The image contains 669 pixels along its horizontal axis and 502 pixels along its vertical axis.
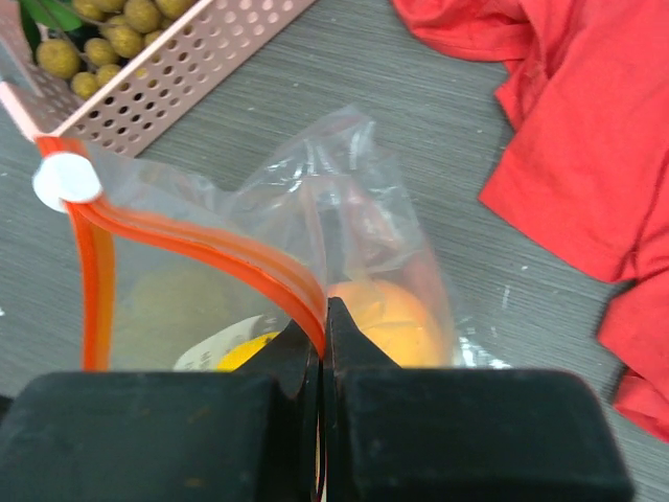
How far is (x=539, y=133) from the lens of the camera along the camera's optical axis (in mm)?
275

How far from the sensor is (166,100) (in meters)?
0.321

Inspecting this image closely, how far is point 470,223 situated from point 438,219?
24 mm

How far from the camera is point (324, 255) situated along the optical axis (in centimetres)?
31.4

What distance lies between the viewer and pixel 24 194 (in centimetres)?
37.2

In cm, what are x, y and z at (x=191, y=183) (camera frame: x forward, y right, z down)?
(34.0, -11.4, -6.0)

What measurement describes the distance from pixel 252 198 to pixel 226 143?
0.181 feet

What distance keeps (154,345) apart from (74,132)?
17.2 cm

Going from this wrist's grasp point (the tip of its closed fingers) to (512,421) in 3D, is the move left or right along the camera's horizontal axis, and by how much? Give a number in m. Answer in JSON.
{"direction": "right", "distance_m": 0.017}

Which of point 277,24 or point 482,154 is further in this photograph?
point 277,24

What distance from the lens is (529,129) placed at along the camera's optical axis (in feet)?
0.908

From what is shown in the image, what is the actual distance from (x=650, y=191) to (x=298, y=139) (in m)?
0.254

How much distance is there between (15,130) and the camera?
1.251 ft

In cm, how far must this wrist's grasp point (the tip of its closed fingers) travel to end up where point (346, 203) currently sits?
17.8

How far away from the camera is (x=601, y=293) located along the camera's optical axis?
0.284m

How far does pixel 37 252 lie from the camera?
0.364 metres

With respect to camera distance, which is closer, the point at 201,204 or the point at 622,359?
the point at 622,359

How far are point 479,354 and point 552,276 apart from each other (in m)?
0.076

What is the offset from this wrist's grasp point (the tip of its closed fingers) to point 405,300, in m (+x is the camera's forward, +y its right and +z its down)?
(0.145, 0.057, 0.014)

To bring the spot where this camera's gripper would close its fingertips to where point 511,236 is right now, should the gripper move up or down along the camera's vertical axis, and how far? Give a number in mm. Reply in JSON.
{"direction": "up", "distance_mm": 32}

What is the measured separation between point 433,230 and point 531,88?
0.384 feet

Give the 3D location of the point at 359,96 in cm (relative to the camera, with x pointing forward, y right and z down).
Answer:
(32.9, 2.4, -12.8)

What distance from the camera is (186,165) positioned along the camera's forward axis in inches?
13.72

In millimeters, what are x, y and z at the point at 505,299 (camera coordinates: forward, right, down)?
(295, 127, 32)
